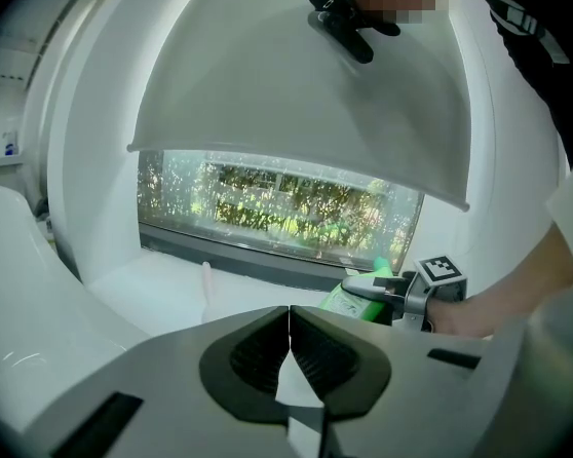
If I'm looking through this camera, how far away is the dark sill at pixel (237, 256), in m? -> ~0.466 metres
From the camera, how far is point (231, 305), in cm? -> ~34.8 centimetres
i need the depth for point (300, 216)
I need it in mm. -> ~615 millimetres
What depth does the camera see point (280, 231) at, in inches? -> ~24.6 inches
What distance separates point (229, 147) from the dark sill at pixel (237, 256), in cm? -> ~31.2 centimetres
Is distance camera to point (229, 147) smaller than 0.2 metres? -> no
